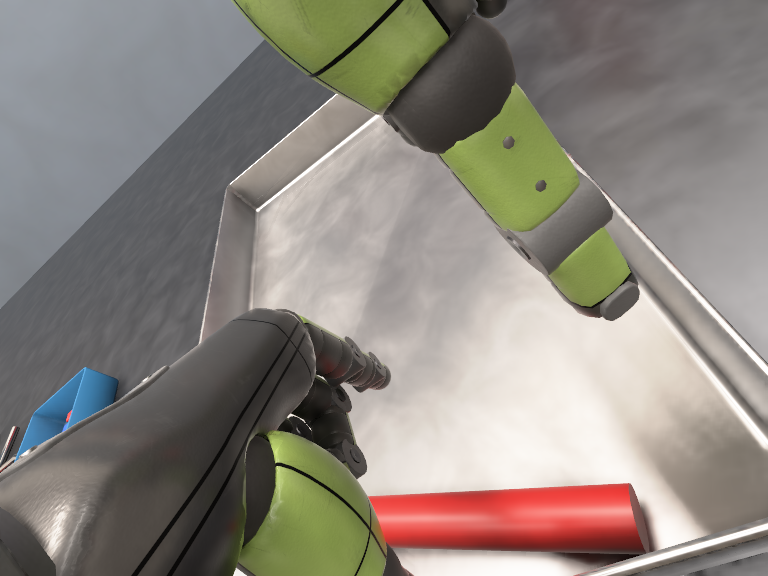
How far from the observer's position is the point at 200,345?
0.115m

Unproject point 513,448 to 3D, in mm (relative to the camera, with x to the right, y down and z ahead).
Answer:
(76, 94, 250)

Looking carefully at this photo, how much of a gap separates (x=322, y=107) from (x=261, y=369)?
0.521 metres

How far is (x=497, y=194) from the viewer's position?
0.254 ft

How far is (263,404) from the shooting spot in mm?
101

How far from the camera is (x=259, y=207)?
64.8 cm

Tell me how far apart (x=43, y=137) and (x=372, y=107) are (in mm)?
2010

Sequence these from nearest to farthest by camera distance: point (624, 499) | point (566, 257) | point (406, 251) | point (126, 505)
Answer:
point (126, 505) → point (566, 257) → point (624, 499) → point (406, 251)

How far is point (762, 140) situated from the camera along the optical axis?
260 mm

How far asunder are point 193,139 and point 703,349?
1.265 m

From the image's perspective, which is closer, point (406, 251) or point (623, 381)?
point (623, 381)

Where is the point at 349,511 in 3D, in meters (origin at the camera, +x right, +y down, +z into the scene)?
(-0.008, 0.050, 0.097)

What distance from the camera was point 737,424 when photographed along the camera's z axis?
0.197 metres

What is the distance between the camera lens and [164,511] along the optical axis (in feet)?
0.223

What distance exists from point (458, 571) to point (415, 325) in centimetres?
16.7

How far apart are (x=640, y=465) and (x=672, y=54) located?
0.315 m

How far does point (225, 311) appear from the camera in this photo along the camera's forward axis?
1.556 ft

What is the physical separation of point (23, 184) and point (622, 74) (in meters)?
2.054

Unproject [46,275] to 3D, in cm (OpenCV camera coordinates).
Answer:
(-112.7, -4.2, 142.9)

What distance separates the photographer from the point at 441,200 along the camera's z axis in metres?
0.406

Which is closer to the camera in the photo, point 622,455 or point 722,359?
point 722,359

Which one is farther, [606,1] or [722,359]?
[606,1]

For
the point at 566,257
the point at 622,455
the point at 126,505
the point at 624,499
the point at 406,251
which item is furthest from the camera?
the point at 406,251
